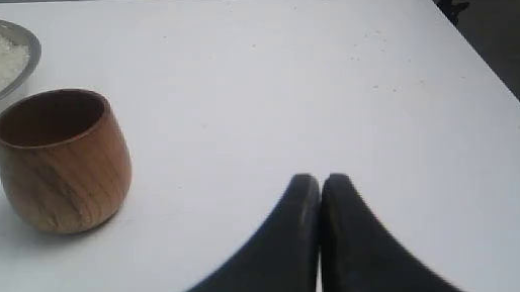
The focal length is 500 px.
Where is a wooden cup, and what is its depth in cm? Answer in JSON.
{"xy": [62, 160], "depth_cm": 29.1}
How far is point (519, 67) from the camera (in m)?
2.281
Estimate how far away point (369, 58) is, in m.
0.550
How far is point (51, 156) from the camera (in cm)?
28.7
